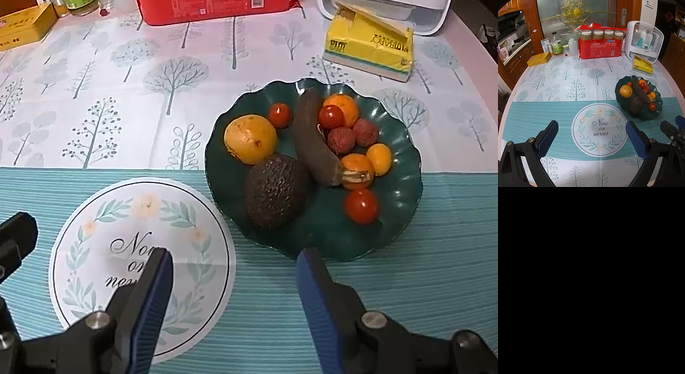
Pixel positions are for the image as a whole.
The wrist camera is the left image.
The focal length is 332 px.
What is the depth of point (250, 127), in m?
0.34
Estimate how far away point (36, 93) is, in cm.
48.4
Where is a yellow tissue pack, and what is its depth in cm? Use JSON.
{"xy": [369, 45], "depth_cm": 42.0}
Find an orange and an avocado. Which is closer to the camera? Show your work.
Orange: at (250, 138), depth ≈ 33.2 cm
Avocado: at (277, 188), depth ≈ 29.2 cm
Compare the depths: 29.2 < 33.2
Answer: avocado
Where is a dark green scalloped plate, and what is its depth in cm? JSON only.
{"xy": [342, 236], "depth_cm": 30.6}
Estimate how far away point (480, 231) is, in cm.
30.1
